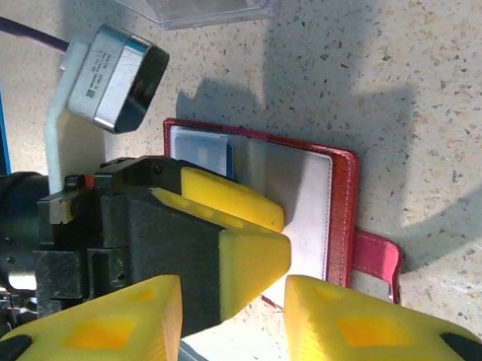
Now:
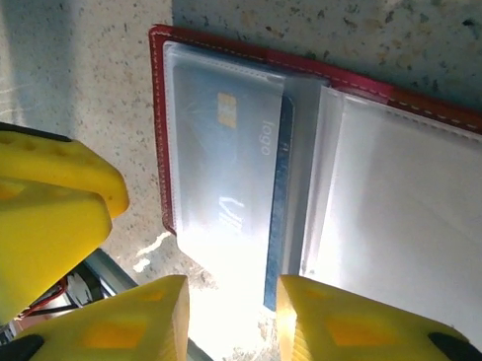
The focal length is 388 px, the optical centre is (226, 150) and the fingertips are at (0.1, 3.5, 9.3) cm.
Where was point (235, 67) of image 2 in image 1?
[206, 134]
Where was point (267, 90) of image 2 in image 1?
[220, 142]
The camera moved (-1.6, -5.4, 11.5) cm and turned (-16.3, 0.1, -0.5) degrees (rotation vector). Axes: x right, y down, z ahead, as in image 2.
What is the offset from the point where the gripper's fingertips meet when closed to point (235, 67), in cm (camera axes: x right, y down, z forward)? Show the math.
Same point in image 1: (206, 134)
Lens distortion: small
With the camera's turn undone = (206, 134) rotated by (16.3, -0.1, 0.5) degrees = (205, 19)
Parallax in y = 19 - 67 = -48 px
Pixels from centre = 19 - 150 = -131 px
Depth = (focal length * move down - pixels from centre * move ahead) / parallax = (388 * (-5.4) - (-131) * 11.5) / (-48) = (-2095.2 - (-1506.5)) / (-48) = -588.7 / (-48) = 12.3 cm
Right of the camera = (x - centre x) * depth / focal length = (235 - 226) * 12.3 / 388 = 0.3 cm
Down from the camera = (y - centre y) * depth / focal length = (67 - 150) * 12.3 / 388 = -2.6 cm
Offset = (right, down, depth) - fingertips = (0.3, -2.6, 12.3) - (0.1, 3.5, 9.3) = (0.2, -6.1, 3.0) cm
Is that point where the fingertips would close? no
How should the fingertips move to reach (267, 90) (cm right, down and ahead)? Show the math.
Same point in image 1: (220, 142)
Lens distortion: small
With the camera's turn undone = (220, 142) rotated by (16.3, -0.1, 0.5) degrees = (220, 28)
Parallax in y = 28 - 90 = -62 px
Pixels from centre = 28 - 150 = -122 px
Depth = (focal length * move down - pixels from centre * move ahead) / parallax = (388 * (-5.4) - (-122) * 11.5) / (-62) = (-2095.2 - (-1403)) / (-62) = -692.2 / (-62) = 11.2 cm
Right of the camera = (x - centre x) * depth / focal length = (267 - 226) * 11.2 / 388 = 1.2 cm
Down from the camera = (y - centre y) * depth / focal length = (90 - 150) * 11.2 / 388 = -1.7 cm
Offset = (right, down, depth) - fingertips = (1.2, -1.7, 11.2) - (0.1, 3.5, 9.3) = (1.1, -5.2, 1.9) cm
Is that point where the fingertips would close? no
